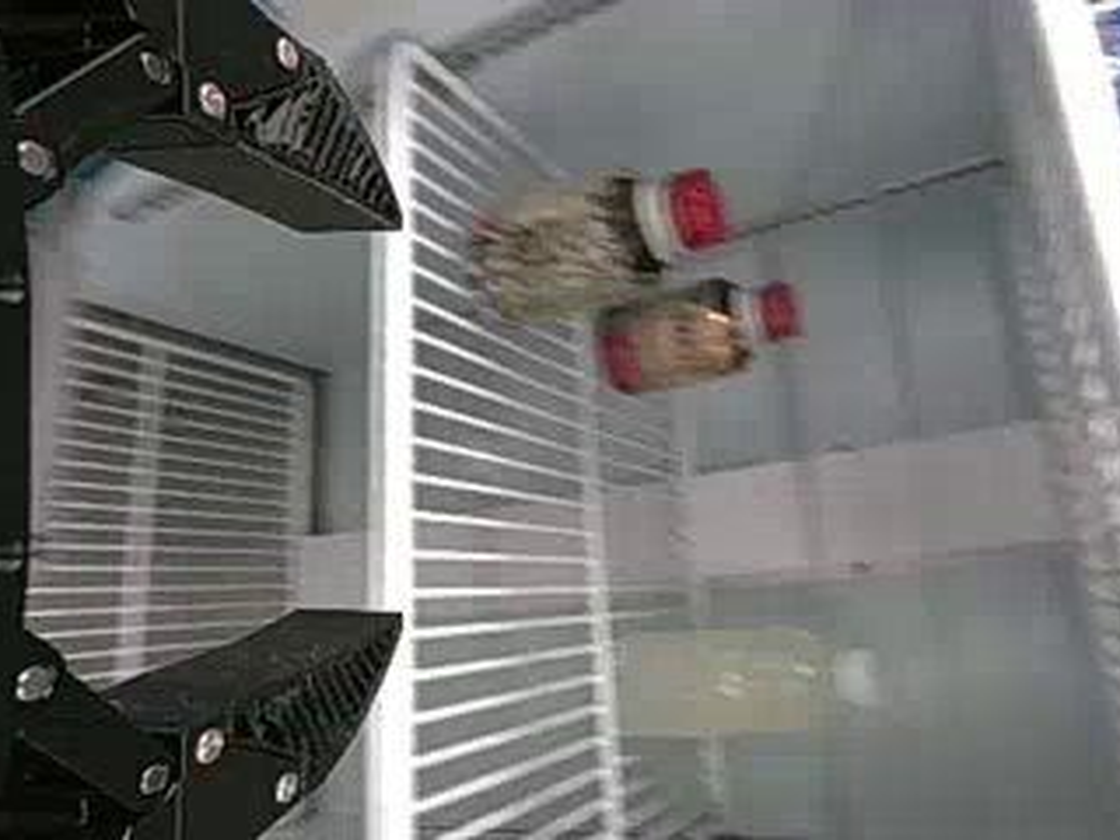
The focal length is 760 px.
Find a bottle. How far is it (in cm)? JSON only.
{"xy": [677, 341], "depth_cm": 48.1}
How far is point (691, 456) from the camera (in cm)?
63.5
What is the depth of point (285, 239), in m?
0.573
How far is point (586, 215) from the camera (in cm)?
36.3
